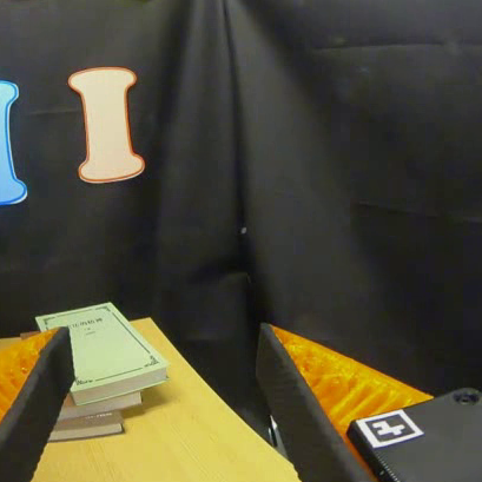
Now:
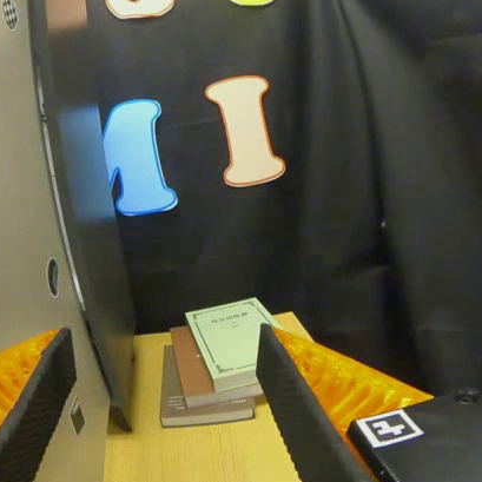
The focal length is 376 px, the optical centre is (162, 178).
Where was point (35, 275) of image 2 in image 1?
out of view
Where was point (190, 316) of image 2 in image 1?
[41, 320]
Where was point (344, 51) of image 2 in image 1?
[221, 52]
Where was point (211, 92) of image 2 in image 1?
[75, 81]
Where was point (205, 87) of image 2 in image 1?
[69, 75]
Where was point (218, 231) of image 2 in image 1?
[69, 230]
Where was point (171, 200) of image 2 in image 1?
[20, 193]
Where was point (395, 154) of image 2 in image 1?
[262, 159]
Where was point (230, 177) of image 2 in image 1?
[85, 172]
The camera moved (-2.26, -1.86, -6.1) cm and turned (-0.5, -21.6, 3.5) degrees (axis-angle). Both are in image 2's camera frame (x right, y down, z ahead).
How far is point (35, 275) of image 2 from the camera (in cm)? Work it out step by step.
Match in image 1: out of view, so can't triangulate
Estimated depth ~ 33.2 cm
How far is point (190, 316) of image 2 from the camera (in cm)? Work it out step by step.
Match in image 1: (41, 320)
Lens distortion: too large to triangulate
Estimated depth ~ 77.1 cm
